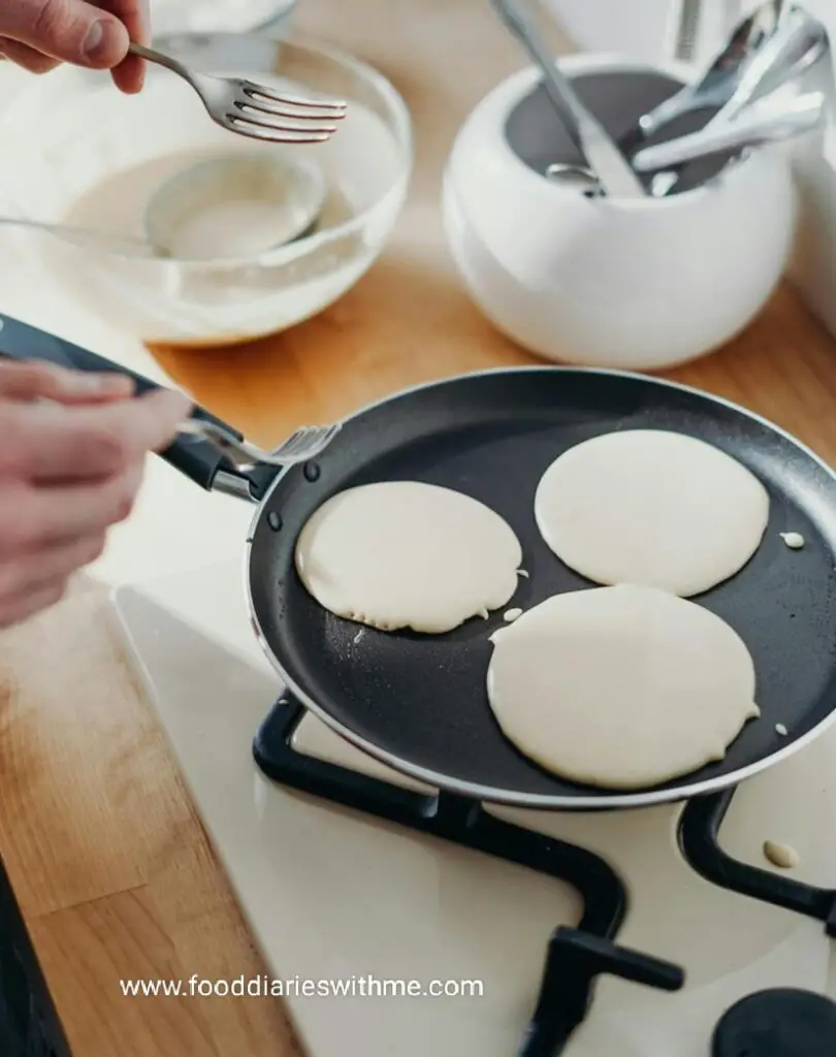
### What's the minimum gripper opening that fits around the raw pancake batter seen at (620, 686)?
1. 5.2 centimetres
2. 10.3 centimetres
2

### What's the minimum gripper opening that fits around the white ceramic utensil holder seen at (608, 241)?
1. 15.7 centimetres
2. 51.8 centimetres
3. 28.5 centimetres
4. 8.6 centimetres
1

### Determine the physical width of the metal fork seen at (256, 105).
1. 3.8 centimetres
2. 6.4 centimetres
3. 2.3 centimetres
3

### For this image, determine the depth of the raw pancake batter seen at (620, 686).
1. 71.6 centimetres
2. 49.1 centimetres
1

### Distance of the metal fork seen at (256, 105) from the lens?
1. 38.8 centimetres
2. 81.3 centimetres
2

### camera to the white ceramic utensil holder seen at (608, 241) distance pls
1. 52.5 centimetres
2. 81.3 centimetres
2

